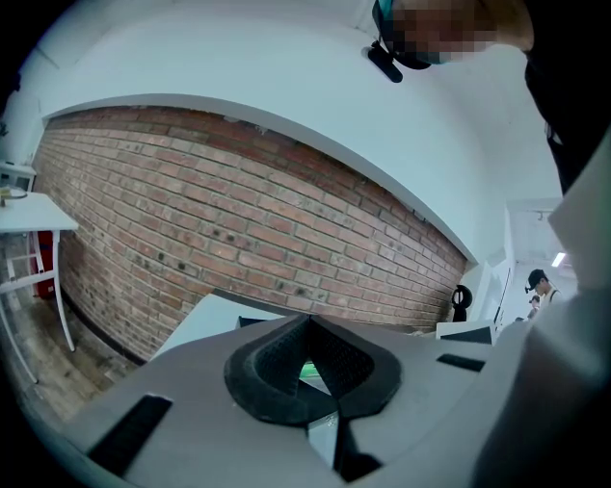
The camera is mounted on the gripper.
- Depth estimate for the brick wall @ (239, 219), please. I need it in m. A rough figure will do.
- Around 0.52m.
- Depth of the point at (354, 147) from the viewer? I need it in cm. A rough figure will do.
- Around 46cm.
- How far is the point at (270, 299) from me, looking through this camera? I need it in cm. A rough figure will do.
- Around 57cm.
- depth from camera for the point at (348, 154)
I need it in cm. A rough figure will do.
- Around 49cm.
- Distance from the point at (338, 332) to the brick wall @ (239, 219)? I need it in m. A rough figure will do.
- Around 0.53m.
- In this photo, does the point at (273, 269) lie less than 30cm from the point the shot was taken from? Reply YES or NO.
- NO.
